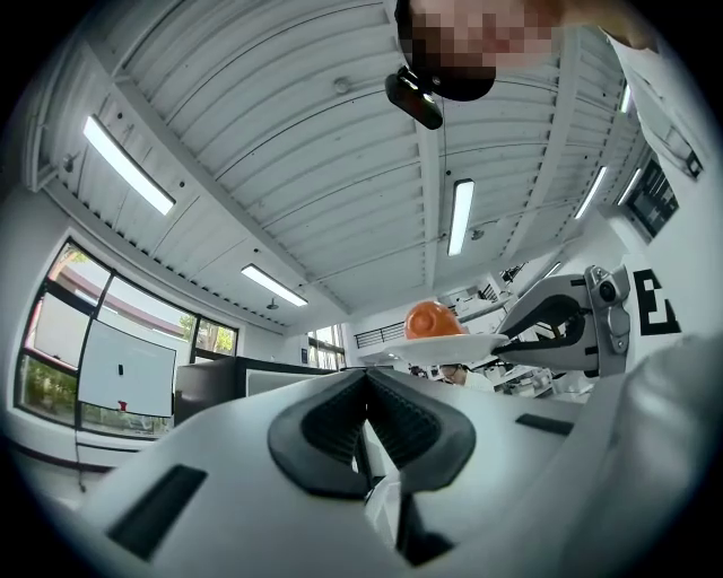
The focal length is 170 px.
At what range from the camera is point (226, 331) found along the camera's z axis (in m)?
3.067

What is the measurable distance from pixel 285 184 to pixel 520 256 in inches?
184.22

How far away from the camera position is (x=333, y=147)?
123.4cm

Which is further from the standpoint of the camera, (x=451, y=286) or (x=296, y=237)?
(x=451, y=286)

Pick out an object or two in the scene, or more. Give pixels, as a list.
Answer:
- plate (446, 344)

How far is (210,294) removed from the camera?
8.413 feet

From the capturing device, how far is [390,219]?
2.065m

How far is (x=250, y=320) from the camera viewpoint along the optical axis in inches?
131.65

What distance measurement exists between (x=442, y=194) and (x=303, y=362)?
500.3cm

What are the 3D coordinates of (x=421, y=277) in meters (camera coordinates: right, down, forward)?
(1.216, -0.234, 3.431)

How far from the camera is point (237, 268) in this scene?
2222 millimetres

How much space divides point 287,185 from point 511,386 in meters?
4.288

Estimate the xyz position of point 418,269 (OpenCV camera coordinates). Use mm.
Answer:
(1053, -367, 3159)

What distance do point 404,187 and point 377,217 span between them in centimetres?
47.7

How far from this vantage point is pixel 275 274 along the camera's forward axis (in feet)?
8.350

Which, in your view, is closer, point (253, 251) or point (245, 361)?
point (245, 361)

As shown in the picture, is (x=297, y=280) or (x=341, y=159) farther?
(x=297, y=280)

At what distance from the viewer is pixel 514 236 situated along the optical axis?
2.657m
